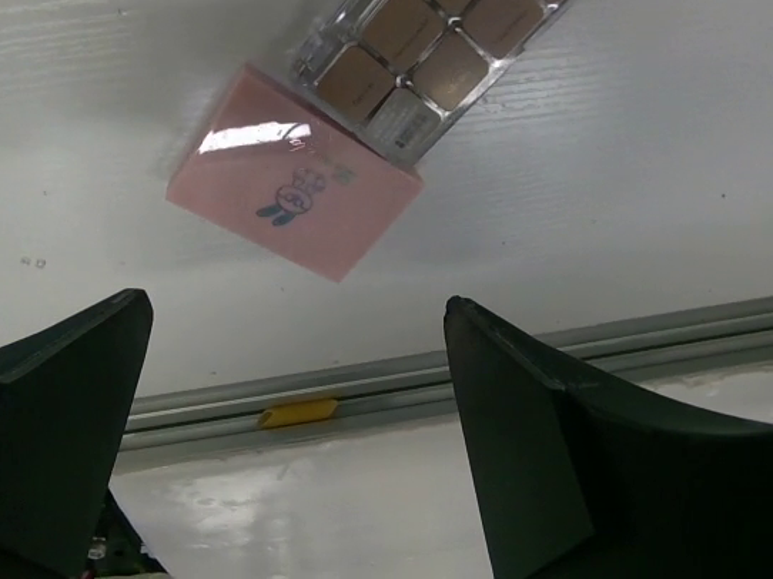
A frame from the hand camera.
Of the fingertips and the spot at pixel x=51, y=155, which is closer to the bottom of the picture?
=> the fingertips
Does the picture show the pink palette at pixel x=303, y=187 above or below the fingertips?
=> above
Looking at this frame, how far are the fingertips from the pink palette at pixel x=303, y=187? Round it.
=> 2 in
